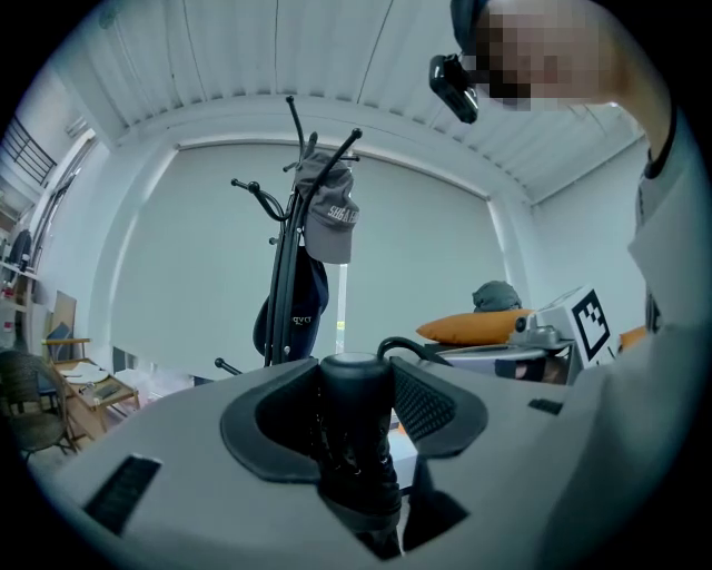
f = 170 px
Operator: Report the point-to-point distance between pixel <497, 254> and the umbrella located at <357, 429>. [metres] Round it. Answer in JSON.
Robot: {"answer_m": 2.1}
Operator: how far apart pixel <436, 278> and pixel <364, 281>
[metres] Round it. Answer in JSON.
Robot: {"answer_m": 0.6}
Operator: Could you estimate how far pixel <364, 281> is from the camera in metres? Round it. Answer in JSON.
Robot: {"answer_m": 1.0}
Operator: What is the depth value of pixel <436, 278> in metres? Round it. Answer in JSON.
Robot: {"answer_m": 1.2}
Operator: depth of pixel <470, 285>
[metres] Round it. Answer in JSON.
Robot: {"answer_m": 1.3}
